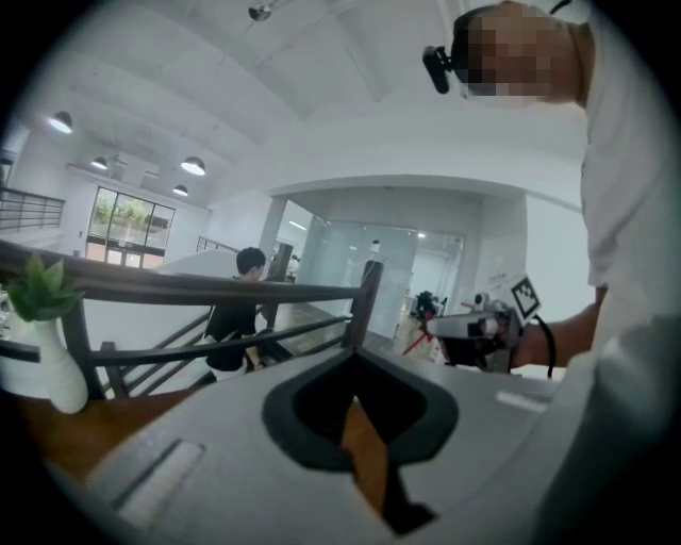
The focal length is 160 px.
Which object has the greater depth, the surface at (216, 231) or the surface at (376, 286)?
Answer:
Probably the surface at (216, 231).
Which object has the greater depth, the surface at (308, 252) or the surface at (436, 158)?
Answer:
Probably the surface at (308, 252).
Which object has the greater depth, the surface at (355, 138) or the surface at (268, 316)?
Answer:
Probably the surface at (268, 316).
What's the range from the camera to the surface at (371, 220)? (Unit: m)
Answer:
3.71 m or so.
